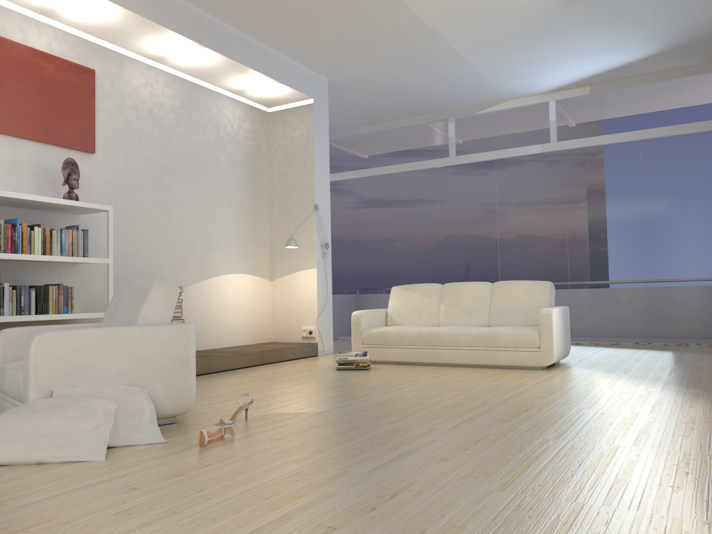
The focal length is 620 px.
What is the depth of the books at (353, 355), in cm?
618.1
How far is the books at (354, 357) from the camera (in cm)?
617.9
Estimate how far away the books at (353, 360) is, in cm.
617.7
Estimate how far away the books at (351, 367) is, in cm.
617.4
